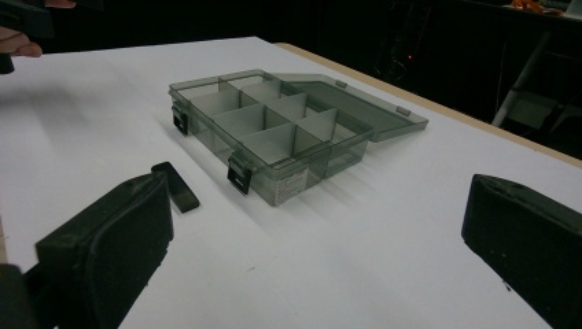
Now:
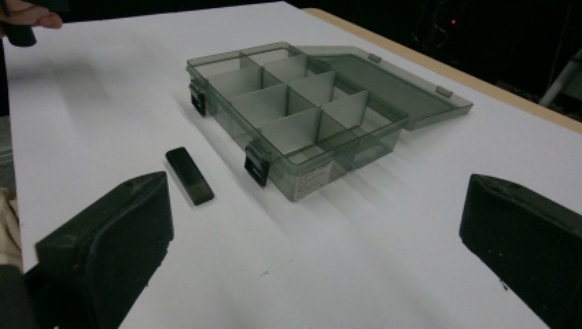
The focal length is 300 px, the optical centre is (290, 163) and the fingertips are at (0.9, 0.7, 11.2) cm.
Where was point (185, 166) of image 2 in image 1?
[171, 178]
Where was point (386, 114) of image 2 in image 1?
[353, 129]
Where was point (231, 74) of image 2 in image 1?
[211, 96]
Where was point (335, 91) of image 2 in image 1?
[307, 110]
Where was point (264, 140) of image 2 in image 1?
[245, 150]
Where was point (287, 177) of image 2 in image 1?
[268, 184]
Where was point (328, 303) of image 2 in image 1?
[312, 292]
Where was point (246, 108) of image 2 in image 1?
[227, 125]
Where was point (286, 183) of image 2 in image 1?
[266, 190]
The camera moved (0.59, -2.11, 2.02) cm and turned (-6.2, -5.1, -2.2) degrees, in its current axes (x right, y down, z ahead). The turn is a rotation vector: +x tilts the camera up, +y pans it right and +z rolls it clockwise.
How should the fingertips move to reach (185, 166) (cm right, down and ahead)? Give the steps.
Match in image 1: (171, 178)
Lens distortion: small
Without the rotation = (171, 178) rotated by (6.2, 5.1, 2.2) degrees = (201, 142)
Disparity in y = 142 − 166 = -24 px
Pixels from centre = 142 − 163 = -21 px
Depth = (focal length × move down − pixels from centre × move ahead) ÷ disparity = (300 × (-2.11) − (-21) × 2.02) ÷ (-24) = (-633 − (-42.42)) ÷ (-24) = -590.58 ÷ (-24) = 24.6 cm
Right of the camera = (x − centre x) × depth ÷ focal length = (185 − 290) × 24.6 ÷ 300 = -8.6 cm
Down from the camera = (y − centre y) × depth ÷ focal length = (166 − 163) × 24.6 ÷ 300 = 0.2 cm
From the fingertips = (right, down, depth) − fingertips = (-8.6, 0.2, 24.6) − (0.9, 0.7, 11.2) = (-9.5, -0.5, 13.4) cm
Is that point where the fingertips would close? no
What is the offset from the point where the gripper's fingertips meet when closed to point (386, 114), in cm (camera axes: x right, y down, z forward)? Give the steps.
Match in image 1: (353, 129)
Lens distortion: small
Without the rotation = (353, 129) rotated by (6.2, 5.1, 2.2) degrees = (385, 97)
Disparity in y = 97 − 114 = -17 px
Pixels from centre = 97 − 163 = -66 px
Depth = (focal length × move down − pixels from centre × move ahead) ÷ disparity = (300 × (-2.11) − (-66) × 2.02) ÷ (-17) = (-633 − (-133.32)) ÷ (-17) = -499.68 ÷ (-17) = 29.4 cm
Right of the camera = (x − centre x) × depth ÷ focal length = (386 − 290) × 29.4 ÷ 300 = 9.4 cm
Down from the camera = (y − centre y) × depth ÷ focal length = (114 − 163) × 29.4 ÷ 300 = -4.8 cm
From the fingertips = (right, down, depth) − fingertips = (9.4, -4.8, 29.4) − (0.9, 0.7, 11.2) = (8.5, -5.5, 18.2) cm
Is that point where the fingertips would close? no
